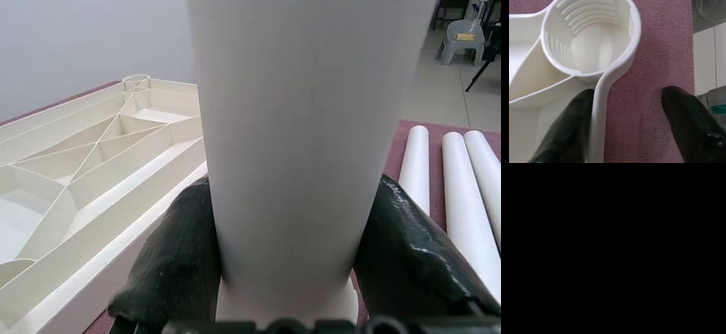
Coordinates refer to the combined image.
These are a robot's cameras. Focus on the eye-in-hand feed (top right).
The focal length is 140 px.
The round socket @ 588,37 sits 11.1 cm from the camera.
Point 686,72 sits 10.1 cm from the camera.
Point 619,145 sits 9.5 cm from the camera.
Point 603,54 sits 11.0 cm from the camera.
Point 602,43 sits 11.1 cm from the camera.
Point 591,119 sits 7.5 cm from the camera.
